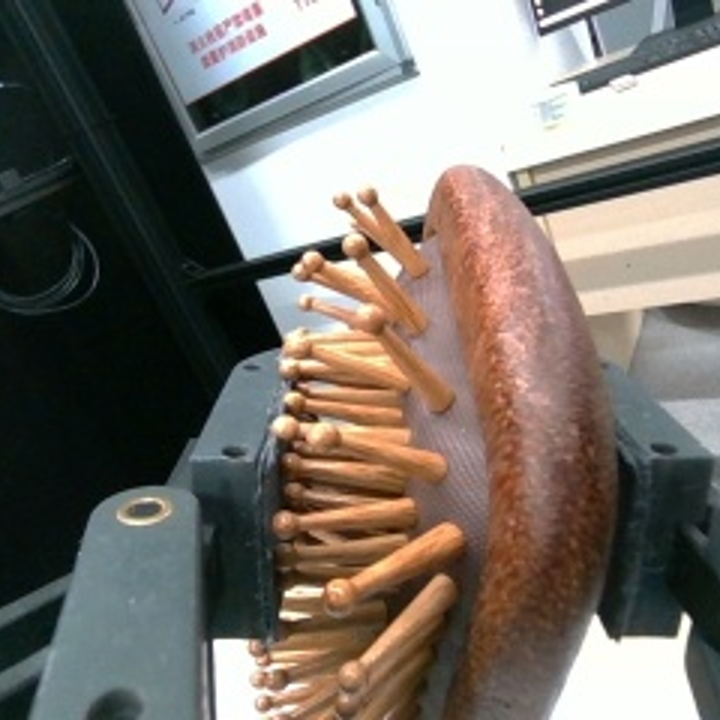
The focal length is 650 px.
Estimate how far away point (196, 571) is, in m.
0.062
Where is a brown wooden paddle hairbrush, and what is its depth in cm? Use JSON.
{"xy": [445, 526], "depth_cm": 7.9}
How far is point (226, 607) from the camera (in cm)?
8.0
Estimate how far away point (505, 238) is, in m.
0.081
